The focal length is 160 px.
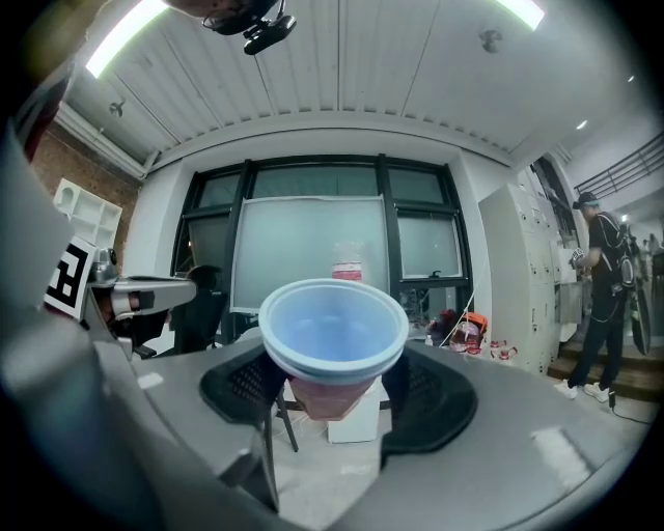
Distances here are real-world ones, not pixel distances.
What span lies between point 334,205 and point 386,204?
0.56 m

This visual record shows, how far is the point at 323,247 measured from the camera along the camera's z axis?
62.34 inches

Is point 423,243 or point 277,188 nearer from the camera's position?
point 423,243

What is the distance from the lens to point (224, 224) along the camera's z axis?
5.403ft

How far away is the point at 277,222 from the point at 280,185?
1.864 ft

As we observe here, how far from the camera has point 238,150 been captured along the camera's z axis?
59.94 inches

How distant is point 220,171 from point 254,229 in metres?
1.18

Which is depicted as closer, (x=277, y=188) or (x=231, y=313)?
(x=231, y=313)

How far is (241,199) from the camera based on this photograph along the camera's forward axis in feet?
5.30

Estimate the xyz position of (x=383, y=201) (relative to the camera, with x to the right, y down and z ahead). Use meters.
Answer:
(0.545, -0.652, 1.627)

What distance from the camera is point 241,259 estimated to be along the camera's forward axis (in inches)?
61.34

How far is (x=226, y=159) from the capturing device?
1.62 meters

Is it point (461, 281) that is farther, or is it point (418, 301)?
point (418, 301)

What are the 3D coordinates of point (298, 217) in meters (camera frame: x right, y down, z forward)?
(-0.383, -0.470, 1.636)

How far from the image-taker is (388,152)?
1658mm

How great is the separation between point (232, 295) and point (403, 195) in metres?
2.28

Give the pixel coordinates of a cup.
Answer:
(332, 356)

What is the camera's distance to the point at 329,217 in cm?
163.7
